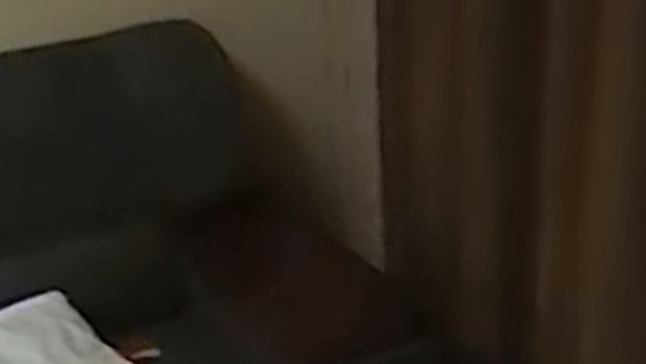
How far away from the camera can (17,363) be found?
1.560m

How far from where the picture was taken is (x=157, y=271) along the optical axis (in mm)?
1729

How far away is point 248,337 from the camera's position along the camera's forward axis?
5.622 ft

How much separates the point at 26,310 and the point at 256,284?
38.1 cm

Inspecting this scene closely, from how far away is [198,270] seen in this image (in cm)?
172.4

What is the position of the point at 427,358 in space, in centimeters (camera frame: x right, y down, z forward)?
(16.7, 28.1, 168.1)

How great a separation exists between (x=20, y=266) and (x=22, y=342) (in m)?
0.162

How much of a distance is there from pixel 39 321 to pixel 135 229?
0.708ft

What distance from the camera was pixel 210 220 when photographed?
1.737m

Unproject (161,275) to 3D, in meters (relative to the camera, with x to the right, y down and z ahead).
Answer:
(-0.268, 0.156, 1.731)

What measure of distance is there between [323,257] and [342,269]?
3.8cm

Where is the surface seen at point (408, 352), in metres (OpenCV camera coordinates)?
(0.136, 0.274, 1.685)

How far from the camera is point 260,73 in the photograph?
201.4 cm

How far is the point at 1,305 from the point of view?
1696 mm

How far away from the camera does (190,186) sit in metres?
1.724

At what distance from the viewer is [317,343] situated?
1712 millimetres

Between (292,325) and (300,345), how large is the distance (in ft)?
0.113

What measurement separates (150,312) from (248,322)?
16.7 cm
